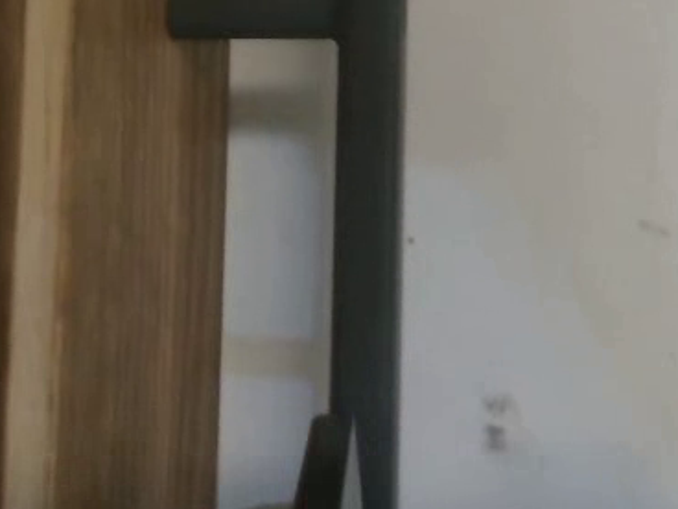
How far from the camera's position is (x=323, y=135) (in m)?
0.32

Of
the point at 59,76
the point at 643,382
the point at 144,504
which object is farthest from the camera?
the point at 643,382

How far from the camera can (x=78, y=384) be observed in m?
0.22

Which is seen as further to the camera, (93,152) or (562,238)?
(562,238)

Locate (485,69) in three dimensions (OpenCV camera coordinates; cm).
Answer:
(4.2, -5.3, 31.6)

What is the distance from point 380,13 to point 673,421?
0.14 m

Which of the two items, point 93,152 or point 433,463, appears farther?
point 433,463

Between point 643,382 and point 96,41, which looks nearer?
point 96,41

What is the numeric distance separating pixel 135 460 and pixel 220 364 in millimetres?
75

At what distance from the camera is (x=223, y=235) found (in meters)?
0.32

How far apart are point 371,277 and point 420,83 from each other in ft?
0.28

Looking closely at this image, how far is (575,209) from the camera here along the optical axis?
12.16 inches

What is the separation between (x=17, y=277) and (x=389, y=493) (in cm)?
10.3

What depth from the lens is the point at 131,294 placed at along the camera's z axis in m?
0.24

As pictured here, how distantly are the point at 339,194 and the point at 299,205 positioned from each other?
0.07 metres

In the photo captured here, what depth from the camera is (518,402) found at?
308mm

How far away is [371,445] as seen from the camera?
0.838 ft

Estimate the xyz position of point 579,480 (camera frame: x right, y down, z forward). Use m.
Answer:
(0.066, 0.062, 0.303)

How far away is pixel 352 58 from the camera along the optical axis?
0.25 meters

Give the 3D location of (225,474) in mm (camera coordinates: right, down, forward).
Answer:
(-32, 63, 321)

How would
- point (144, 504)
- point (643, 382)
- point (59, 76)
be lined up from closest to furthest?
point (59, 76) < point (144, 504) < point (643, 382)

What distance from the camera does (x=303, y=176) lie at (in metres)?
0.32
